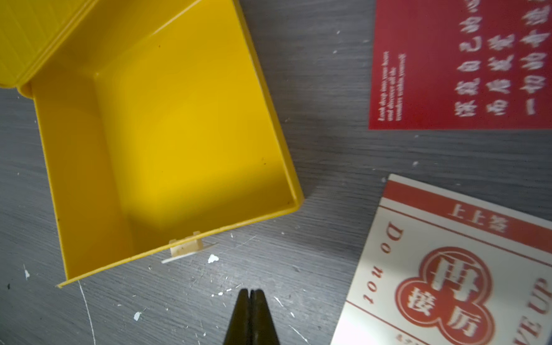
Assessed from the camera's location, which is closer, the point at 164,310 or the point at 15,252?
the point at 164,310

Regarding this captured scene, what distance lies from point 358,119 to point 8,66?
25.3cm

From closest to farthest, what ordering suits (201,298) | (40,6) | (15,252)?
(40,6) < (201,298) < (15,252)

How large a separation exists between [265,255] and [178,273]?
0.089 metres

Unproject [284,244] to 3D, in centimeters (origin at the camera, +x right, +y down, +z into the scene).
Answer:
(0.6, 5.3, 16.6)

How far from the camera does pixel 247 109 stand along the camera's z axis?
0.179m

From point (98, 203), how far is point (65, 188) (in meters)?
0.029

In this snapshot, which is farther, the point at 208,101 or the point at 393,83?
the point at 208,101

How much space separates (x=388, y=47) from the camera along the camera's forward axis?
15.9cm

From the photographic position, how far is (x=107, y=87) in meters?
0.217

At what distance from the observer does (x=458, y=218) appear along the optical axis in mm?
142

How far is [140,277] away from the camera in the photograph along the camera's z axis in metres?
0.198

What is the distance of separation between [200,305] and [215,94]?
177 mm

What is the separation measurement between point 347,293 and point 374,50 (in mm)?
163

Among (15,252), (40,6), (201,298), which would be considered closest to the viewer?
(40,6)

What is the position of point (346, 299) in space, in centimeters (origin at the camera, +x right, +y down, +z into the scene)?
(4.9, 8.5, 15.3)

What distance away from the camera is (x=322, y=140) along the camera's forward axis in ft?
0.542

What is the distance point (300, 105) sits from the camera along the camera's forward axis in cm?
17.1

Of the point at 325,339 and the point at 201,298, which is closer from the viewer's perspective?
the point at 325,339

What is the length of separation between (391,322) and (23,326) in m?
0.427

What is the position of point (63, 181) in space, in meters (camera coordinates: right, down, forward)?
(-0.186, 0.007, 0.167)

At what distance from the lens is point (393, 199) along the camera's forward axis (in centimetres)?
15.1

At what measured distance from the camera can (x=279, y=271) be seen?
166 millimetres
